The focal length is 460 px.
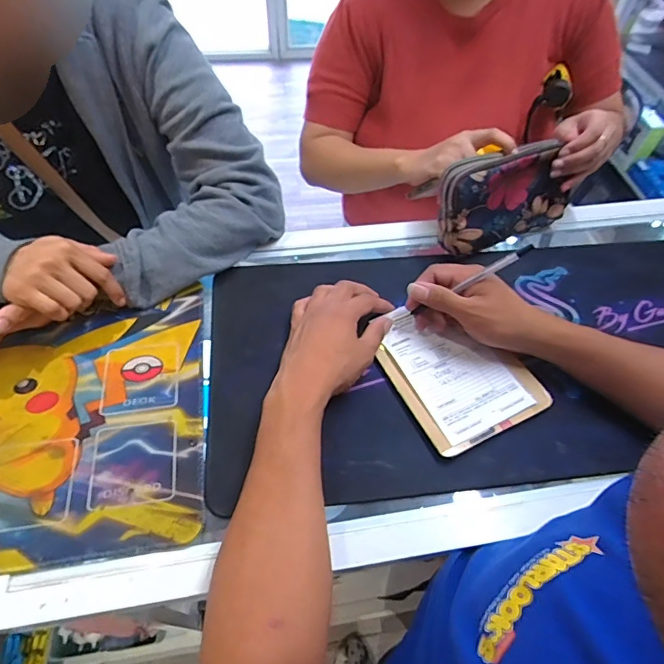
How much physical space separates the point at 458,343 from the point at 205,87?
0.403 metres

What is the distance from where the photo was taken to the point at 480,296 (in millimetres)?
461

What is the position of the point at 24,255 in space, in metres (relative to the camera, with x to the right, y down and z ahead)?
(-0.299, -0.074, 0.452)

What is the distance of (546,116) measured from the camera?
0.693m

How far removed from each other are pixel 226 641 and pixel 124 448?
20.9 centimetres

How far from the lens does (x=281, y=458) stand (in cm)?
38.1

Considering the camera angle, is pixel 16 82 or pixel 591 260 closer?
pixel 16 82

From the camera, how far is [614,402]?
1.517ft

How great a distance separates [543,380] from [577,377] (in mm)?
32

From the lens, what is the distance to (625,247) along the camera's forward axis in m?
0.599

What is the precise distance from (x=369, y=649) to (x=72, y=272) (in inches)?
46.89

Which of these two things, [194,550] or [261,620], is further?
[194,550]

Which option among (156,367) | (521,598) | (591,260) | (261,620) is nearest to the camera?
(521,598)

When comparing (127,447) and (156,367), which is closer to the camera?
(127,447)

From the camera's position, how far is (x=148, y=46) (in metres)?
0.495

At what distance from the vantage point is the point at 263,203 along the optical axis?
1.830 ft

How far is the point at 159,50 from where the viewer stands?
499 mm

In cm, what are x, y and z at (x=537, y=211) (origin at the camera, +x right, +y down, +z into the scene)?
(26.3, -15.5, 59.4)

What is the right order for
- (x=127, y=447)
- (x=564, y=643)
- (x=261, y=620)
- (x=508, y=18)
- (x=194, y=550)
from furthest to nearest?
(x=508, y=18), (x=127, y=447), (x=194, y=550), (x=261, y=620), (x=564, y=643)

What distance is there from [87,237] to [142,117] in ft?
0.679

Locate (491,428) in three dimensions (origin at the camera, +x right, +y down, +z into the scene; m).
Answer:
(0.155, 0.094, 0.451)

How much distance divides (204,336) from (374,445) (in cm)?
22.1

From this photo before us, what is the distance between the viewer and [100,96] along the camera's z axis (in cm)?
52.6
